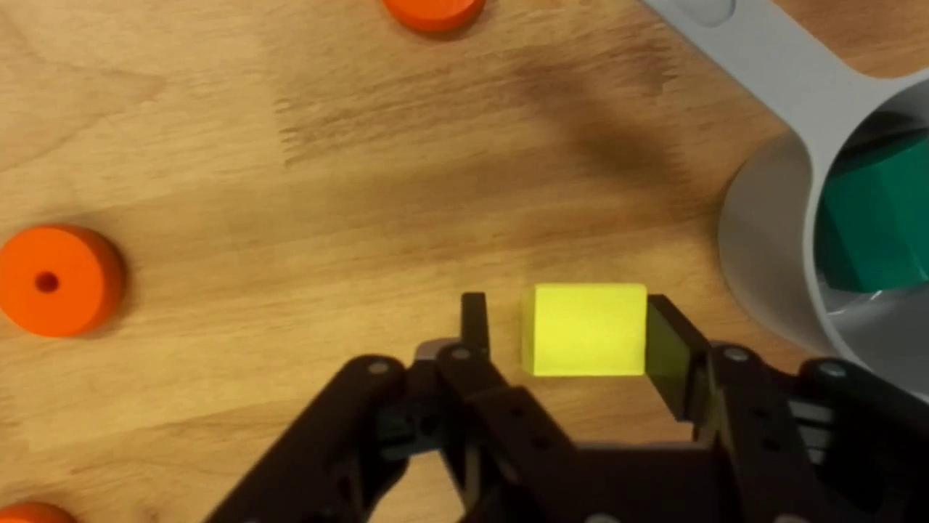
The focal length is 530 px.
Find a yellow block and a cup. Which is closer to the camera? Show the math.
Yellow block: pixel (585, 317), depth ≈ 15.8 cm
Cup: pixel (843, 107), depth ≈ 12.5 cm
Compare the depths: 12.5 < 15.8
Closer to the camera: cup
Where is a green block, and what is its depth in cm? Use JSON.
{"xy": [872, 220], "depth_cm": 15.1}
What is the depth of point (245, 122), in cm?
17.7
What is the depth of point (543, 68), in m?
0.18
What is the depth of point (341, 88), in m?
0.18
